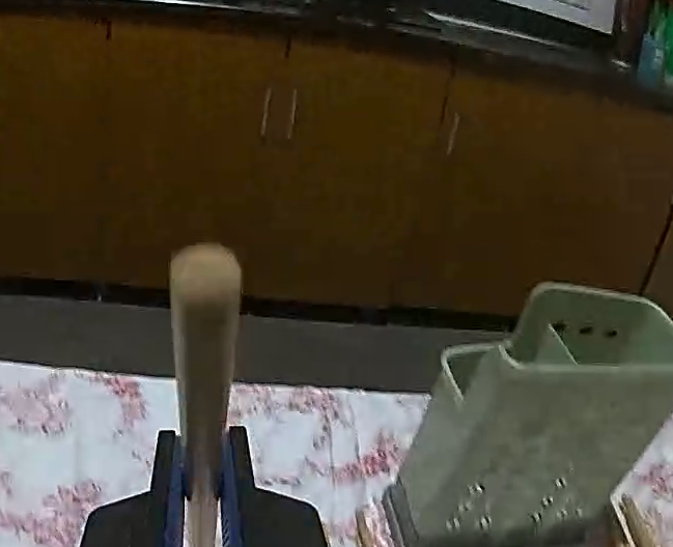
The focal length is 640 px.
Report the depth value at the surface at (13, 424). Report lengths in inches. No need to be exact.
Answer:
13in.
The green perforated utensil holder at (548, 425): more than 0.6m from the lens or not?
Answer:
No.
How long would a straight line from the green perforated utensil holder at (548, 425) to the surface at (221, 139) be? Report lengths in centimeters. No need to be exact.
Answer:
119cm.
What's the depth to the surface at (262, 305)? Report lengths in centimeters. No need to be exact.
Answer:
160cm.
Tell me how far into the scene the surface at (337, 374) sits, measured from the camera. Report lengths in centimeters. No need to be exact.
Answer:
148cm.
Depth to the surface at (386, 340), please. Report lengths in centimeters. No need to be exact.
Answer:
165cm.
